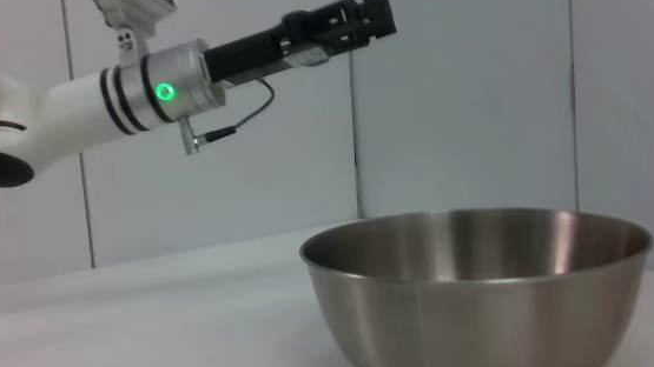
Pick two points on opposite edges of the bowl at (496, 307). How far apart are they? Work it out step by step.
Actual size ≈ 17.8 cm
Edge pixels: (321, 309), (633, 309)
Size in the image = 633 − 321 = 312 px
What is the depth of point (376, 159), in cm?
104.0
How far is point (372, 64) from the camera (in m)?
1.01
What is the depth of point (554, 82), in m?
0.76
